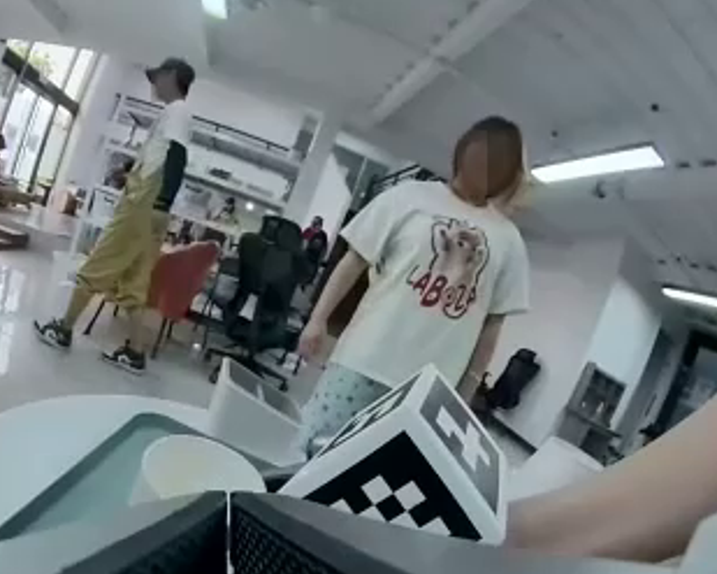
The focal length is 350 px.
Prompt: Compare the depth of the spot at <52, 475> and the spot at <474, 317>; which is closer to the camera? Use a full sentence.
Response: Between the spot at <52, 475> and the spot at <474, 317>, the one that comes first in depth is the spot at <52, 475>.

Prompt: So how far away from us is the spot at <193, 289> in this picture? Use a full sentence.
Response: Along the camera's viewing axis, the spot at <193, 289> is 205.2cm out.

Prompt: When you look at this photo, can you tell me which of the two, the spot at <10, 379> or the spot at <235, 326>, is positioned farther away from the camera that took it? Use a full sentence.
Response: Of the spot at <10, 379> and the spot at <235, 326>, the more remote from the camera is the spot at <235, 326>.

Prompt: I want to know how far the spot at <437, 287> is from the camera. Use a full sentence.
Response: Seen from the camera, the spot at <437, 287> lies at a depth of 101.9cm.

Prompt: If you measured straight from the spot at <474, 317> to the spot at <330, 426> with a ruler, what would you get? Use a full sentence.
Response: The distance from the spot at <474, 317> to the spot at <330, 426> is 51.9cm.

Prompt: Camera-to-spot at <330, 426> range? Use a full sentence.
Response: Seen from the camera, the spot at <330, 426> lies at a depth of 100.7cm.

